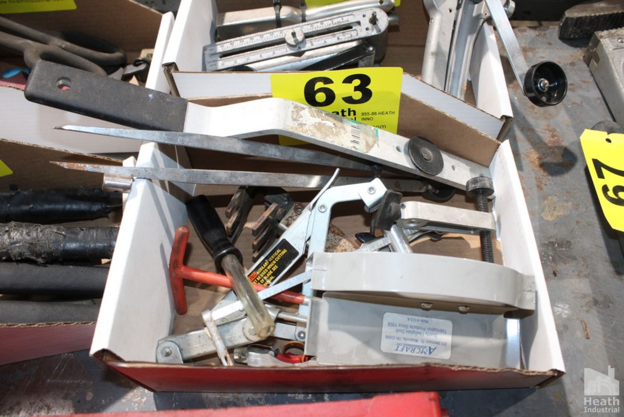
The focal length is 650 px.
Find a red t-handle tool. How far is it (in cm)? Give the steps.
Pixel: (204, 275)
Edges: (169, 264), (301, 303)
Apparent span = √((301 - 169)² + (303 - 264)²) = 138 px
Actual span ≈ 11.8 cm
Depth = focal length × actual span / apparent span = 650 × 11.8 / 138 = 55.6 cm
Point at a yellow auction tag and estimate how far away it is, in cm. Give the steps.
Pixel: (345, 94)
Edges: (271, 88), (399, 98)
Apparent span = √((399 - 271)² + (98 - 88)²) = 128 px
Actual span ≈ 11.2 cm
Depth = focal length × actual span / apparent span = 650 × 11.2 / 128 = 56.9 cm
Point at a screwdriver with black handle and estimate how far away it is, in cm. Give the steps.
Pixel: (229, 262)
Edges: (193, 198), (269, 336)
Apparent span = √((269 - 193)² + (336 - 198)²) = 158 px
Actual span ≈ 13.5 cm
Depth = focal length × actual span / apparent span = 650 × 13.5 / 158 = 55.5 cm
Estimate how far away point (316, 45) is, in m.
0.633
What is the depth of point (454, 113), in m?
0.575
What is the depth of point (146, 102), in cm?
54.1
